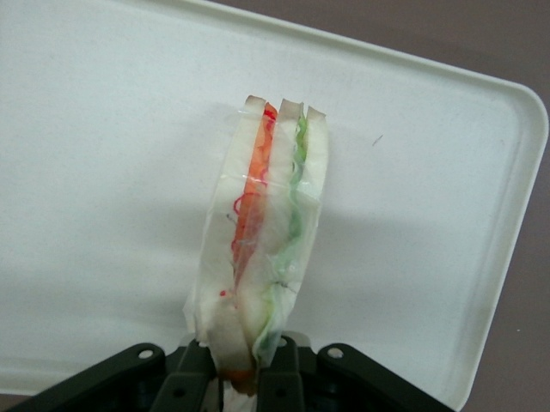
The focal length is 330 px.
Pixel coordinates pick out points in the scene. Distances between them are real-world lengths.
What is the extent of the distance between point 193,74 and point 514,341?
0.309 metres

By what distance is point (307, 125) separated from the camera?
0.142 meters

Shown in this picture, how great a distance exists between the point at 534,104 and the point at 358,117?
12.4cm

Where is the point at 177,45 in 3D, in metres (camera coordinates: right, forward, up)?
(-0.061, 0.203, 0.101)

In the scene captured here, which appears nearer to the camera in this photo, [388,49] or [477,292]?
[388,49]

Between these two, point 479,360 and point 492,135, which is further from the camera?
point 479,360

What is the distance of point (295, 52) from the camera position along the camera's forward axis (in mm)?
211

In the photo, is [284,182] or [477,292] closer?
[284,182]

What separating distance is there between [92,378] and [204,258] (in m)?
0.048

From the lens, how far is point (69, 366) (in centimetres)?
22.6

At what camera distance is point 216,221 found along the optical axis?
0.393 ft

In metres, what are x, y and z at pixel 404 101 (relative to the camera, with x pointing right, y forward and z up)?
(0.086, 0.224, 0.074)

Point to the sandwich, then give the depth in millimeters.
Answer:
(271, 223), 119 millimeters

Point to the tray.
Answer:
[103,172]

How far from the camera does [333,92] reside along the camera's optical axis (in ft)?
0.714

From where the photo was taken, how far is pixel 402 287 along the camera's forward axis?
24.5 cm

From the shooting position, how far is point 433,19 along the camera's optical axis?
221 millimetres

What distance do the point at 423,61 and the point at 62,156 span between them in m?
0.239

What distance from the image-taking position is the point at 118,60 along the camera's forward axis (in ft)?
0.656
